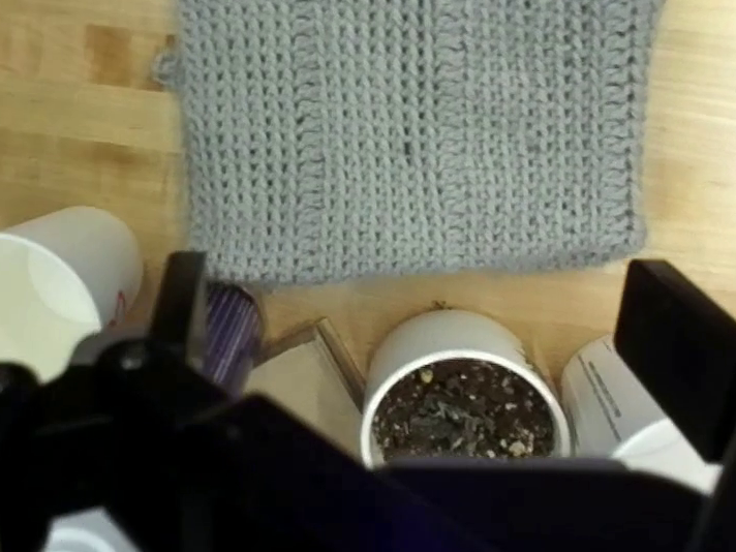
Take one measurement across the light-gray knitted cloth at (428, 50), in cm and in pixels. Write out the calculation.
Real size: about 20.4 cm
Endpoints: (157, 66), (654, 38)
Size in pixels = sqrt((654 - 157)^2 + (66 - 38)^2) = 498 px
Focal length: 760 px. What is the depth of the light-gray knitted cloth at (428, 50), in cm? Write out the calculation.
Depth = focal length * real size / size in pixels = 760 * 20.4 / 498 = 31.1 cm
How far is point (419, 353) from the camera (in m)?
0.300
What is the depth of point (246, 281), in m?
0.326
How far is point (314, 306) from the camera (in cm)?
35.7
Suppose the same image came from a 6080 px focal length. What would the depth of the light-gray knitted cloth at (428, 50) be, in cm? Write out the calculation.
Depth = focal length * real size / size in pixels = 6080 * 20.4 / 498 = 249.1 cm
